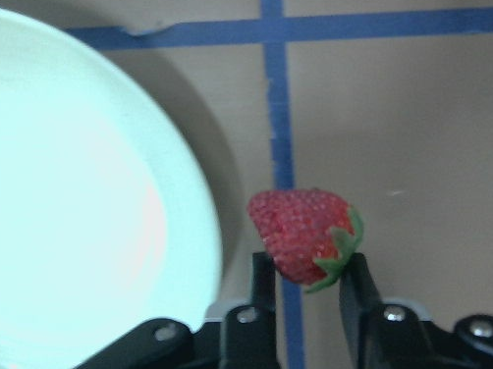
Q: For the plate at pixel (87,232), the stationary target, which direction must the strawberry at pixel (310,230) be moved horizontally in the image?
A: left
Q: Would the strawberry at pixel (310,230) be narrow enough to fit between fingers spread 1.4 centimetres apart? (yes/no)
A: no
